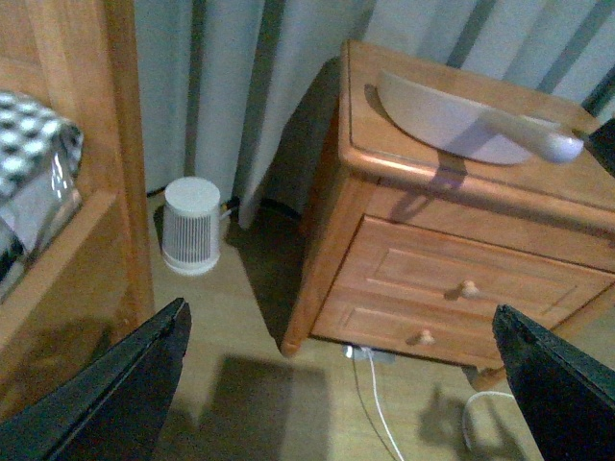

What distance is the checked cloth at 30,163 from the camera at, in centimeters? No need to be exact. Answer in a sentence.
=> In camera coordinates, the checked cloth at 30,163 has a depth of 31 cm.
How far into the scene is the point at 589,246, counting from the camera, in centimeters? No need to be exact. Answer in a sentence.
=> Along the camera's viewing axis, the point at 589,246 is 49 cm out.
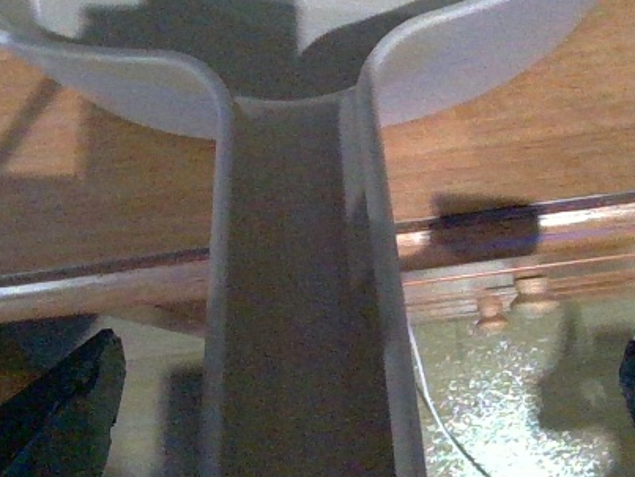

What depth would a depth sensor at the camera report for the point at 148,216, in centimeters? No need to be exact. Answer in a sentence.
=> The depth at the point at 148,216 is 19 cm.
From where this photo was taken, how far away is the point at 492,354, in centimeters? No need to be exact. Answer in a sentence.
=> From where the picture was taken, the point at 492,354 is about 65 cm away.
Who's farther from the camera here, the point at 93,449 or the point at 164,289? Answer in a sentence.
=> Seen from the camera, of the point at 93,449 and the point at 164,289 the further one is the point at 164,289.
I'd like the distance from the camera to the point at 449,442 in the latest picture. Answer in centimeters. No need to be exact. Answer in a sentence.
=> The range from the camera to the point at 449,442 in the latest picture is 64 cm.
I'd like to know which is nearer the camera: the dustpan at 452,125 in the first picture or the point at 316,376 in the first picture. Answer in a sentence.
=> Between the point at 316,376 in the first picture and the dustpan at 452,125 in the first picture, the nearer to the camera turns out to be the dustpan at 452,125 in the first picture.
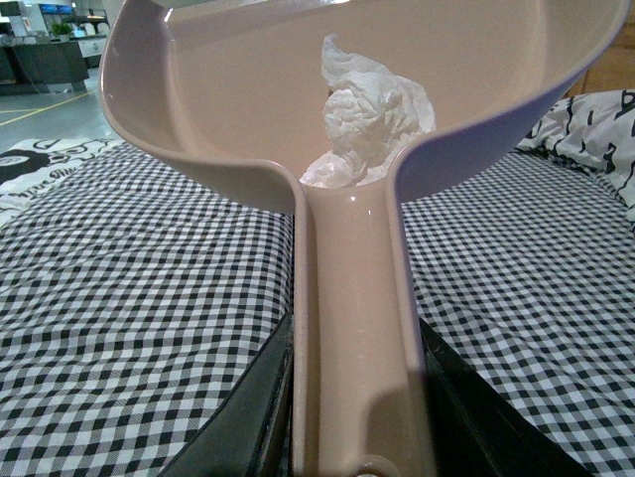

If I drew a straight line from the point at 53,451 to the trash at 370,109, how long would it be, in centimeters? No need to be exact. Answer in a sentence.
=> Between the point at 53,451 and the trash at 370,109, the distance is 39 cm.
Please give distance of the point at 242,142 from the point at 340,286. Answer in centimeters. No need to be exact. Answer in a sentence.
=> Going straight from the point at 242,142 to the point at 340,286 covers 13 cm.
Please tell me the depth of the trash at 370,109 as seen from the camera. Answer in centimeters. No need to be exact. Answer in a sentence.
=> The z-distance from the camera to the trash at 370,109 is 15 cm.
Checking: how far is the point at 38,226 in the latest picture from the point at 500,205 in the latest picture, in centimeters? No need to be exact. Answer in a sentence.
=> A straight line from the point at 38,226 in the latest picture to the point at 500,205 in the latest picture would be 92 cm long.
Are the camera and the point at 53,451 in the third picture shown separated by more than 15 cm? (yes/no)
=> Yes.
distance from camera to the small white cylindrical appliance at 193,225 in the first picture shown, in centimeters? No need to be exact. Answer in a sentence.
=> The image puts the small white cylindrical appliance at 193,225 in the first picture shown at a depth of 77 cm.
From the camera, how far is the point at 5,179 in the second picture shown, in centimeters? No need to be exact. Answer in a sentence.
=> Judging by eye, the point at 5,179 in the second picture shown is 20 cm from the camera.
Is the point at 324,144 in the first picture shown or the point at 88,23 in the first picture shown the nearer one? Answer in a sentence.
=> Of the point at 324,144 in the first picture shown and the point at 88,23 in the first picture shown, the shallower in depth is the point at 88,23 in the first picture shown.
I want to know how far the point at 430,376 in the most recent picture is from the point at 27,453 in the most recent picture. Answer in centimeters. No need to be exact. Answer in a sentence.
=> The distance of the point at 430,376 in the most recent picture from the point at 27,453 in the most recent picture is about 41 cm.
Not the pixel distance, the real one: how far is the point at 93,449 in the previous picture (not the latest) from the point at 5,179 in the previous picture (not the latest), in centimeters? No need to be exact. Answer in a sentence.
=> The point at 5,179 in the previous picture (not the latest) lies at a distance from the point at 93,449 in the previous picture (not the latest) of about 14 cm.
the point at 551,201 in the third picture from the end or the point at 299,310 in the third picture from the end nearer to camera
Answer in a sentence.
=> Looking at the point at 551,201 in the third picture from the end and the point at 299,310 in the third picture from the end, what sits nearer the lens is the point at 551,201 in the third picture from the end.
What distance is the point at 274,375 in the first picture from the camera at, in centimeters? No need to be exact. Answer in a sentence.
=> Seen from the camera, the point at 274,375 in the first picture lies at a depth of 73 cm.
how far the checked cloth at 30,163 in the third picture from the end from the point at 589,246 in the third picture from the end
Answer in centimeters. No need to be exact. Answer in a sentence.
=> The checked cloth at 30,163 in the third picture from the end and the point at 589,246 in the third picture from the end sit about 62 cm from each other.
